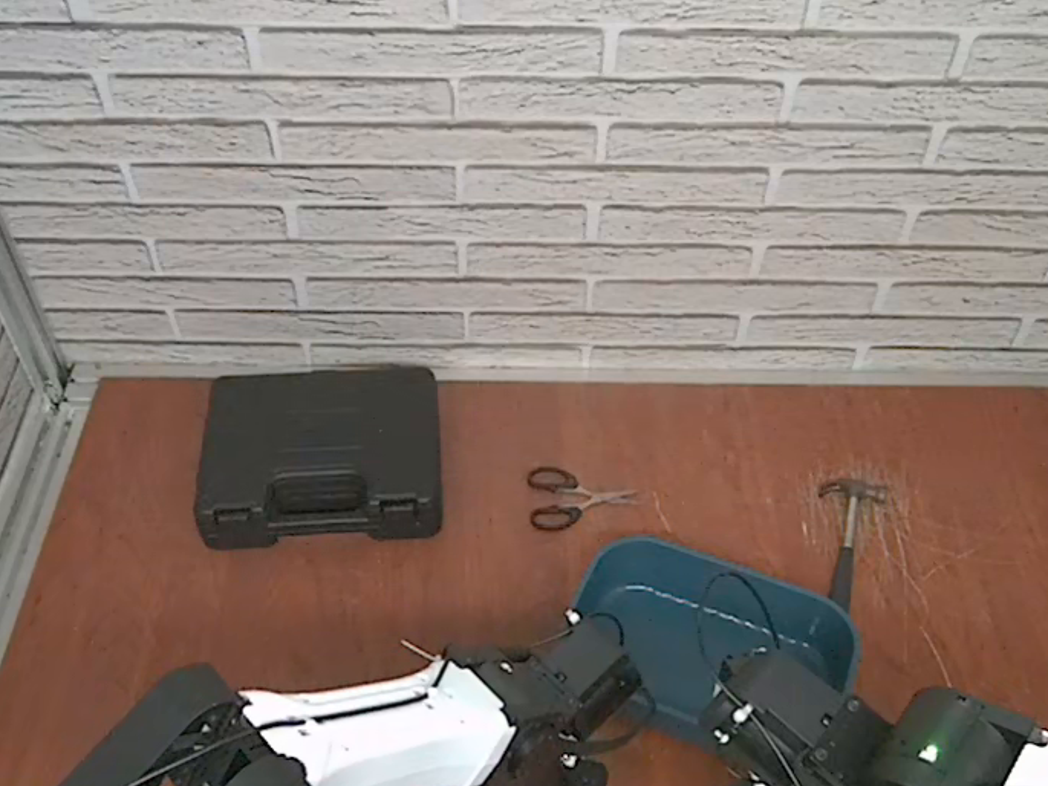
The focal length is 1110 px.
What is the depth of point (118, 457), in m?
1.157
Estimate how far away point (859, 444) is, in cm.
117.9
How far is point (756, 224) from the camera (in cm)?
112.1
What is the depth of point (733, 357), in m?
1.258
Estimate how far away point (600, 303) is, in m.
1.197
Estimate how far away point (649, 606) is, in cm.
103.4
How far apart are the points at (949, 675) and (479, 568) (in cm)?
44.4
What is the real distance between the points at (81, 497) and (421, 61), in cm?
54.9
